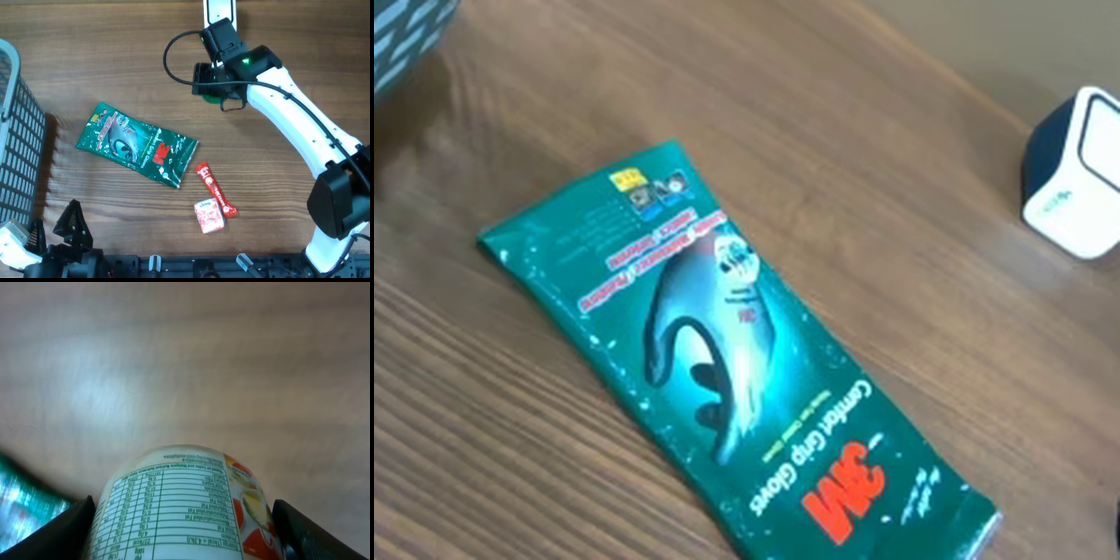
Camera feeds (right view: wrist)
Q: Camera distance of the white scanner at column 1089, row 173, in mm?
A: 653 millimeters
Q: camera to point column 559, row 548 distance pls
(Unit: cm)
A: 35.0 centimeters
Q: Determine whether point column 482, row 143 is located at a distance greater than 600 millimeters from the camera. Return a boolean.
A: false
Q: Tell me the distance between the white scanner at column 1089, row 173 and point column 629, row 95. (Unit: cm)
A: 38.4 centimeters
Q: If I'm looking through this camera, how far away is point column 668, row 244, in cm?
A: 44.1 centimeters
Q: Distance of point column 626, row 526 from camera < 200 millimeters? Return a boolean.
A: false
